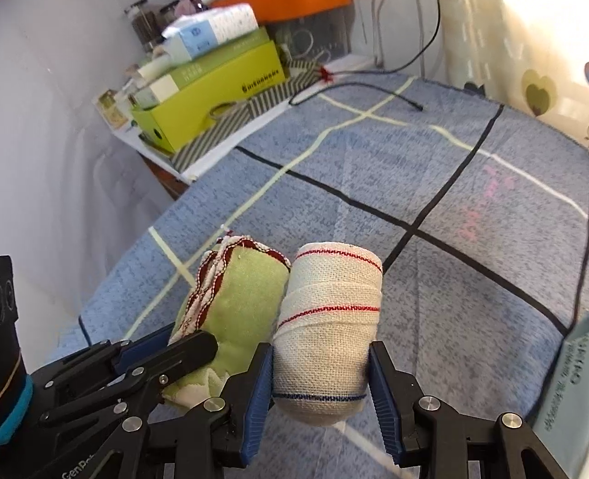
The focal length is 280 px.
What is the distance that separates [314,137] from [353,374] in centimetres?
30.9

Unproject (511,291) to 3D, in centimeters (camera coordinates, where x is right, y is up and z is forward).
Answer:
(16.8, -3.5, 17.0)

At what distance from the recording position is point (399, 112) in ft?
1.13

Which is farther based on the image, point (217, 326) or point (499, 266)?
point (499, 266)

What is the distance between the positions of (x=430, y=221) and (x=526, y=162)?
17.2 cm

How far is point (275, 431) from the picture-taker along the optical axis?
0.17 meters

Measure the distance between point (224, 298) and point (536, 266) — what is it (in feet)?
0.80

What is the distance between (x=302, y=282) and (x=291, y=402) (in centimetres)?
5.1

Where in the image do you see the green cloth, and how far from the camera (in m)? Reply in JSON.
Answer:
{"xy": [241, 295], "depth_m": 0.149}

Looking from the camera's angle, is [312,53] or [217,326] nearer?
[217,326]

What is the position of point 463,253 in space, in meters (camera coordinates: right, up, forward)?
(0.138, -0.008, 0.202)

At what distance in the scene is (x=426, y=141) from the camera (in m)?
0.30

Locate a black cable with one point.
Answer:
(354, 83)

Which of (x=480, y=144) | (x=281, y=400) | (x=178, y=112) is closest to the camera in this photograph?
(x=281, y=400)

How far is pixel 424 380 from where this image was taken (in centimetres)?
15.9

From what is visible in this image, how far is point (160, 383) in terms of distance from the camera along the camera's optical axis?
111mm

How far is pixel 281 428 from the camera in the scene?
166 mm

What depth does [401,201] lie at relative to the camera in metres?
0.25

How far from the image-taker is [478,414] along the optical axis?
132mm
